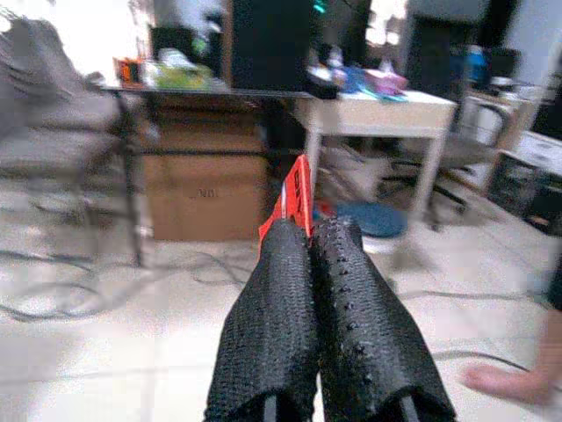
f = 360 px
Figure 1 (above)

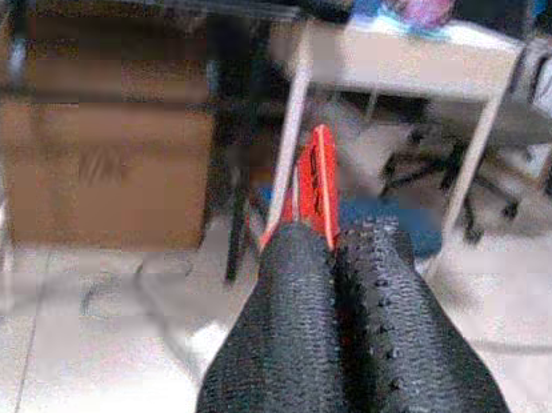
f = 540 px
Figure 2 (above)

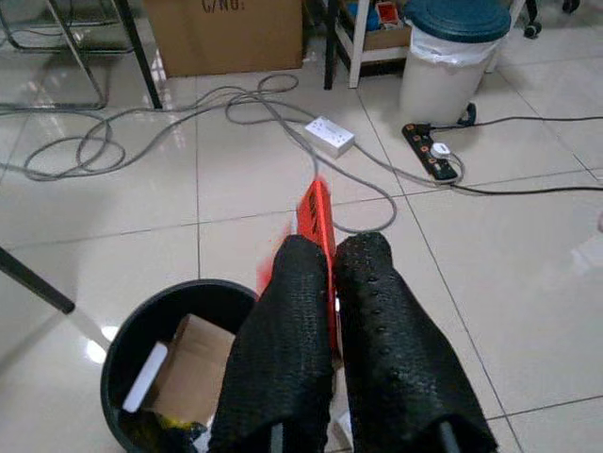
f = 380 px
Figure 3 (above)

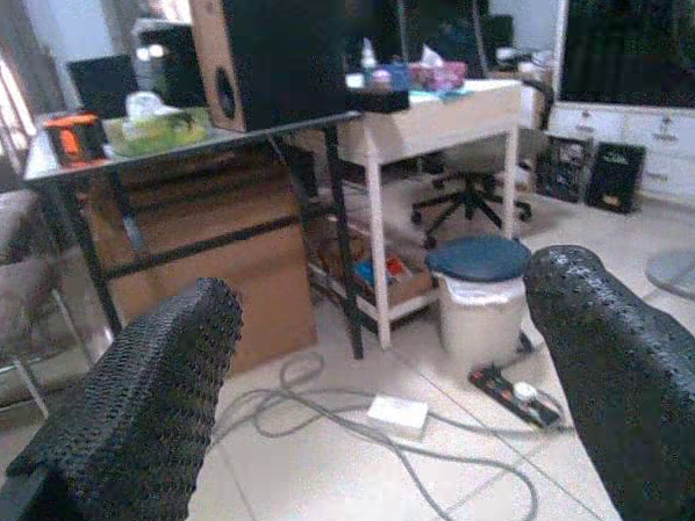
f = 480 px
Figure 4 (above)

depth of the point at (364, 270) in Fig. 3 7.4cm
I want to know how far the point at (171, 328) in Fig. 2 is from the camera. 124.7cm
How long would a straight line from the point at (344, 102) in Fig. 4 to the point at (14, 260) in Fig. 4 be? 110.1cm
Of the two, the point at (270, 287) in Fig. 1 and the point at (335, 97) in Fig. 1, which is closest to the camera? The point at (270, 287) in Fig. 1
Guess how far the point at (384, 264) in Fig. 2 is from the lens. 7.4cm
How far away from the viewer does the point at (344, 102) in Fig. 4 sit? 111.6cm
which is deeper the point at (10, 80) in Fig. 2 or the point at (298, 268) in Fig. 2 The point at (10, 80) in Fig. 2
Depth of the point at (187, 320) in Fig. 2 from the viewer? 127.7cm
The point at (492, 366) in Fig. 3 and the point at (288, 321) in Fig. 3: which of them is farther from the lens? The point at (492, 366) in Fig. 3
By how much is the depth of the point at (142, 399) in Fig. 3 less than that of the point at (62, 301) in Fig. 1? 70.9cm
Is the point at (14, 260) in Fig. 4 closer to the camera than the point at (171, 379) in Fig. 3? Nope
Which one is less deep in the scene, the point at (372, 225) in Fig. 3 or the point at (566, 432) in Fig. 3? The point at (566, 432) in Fig. 3
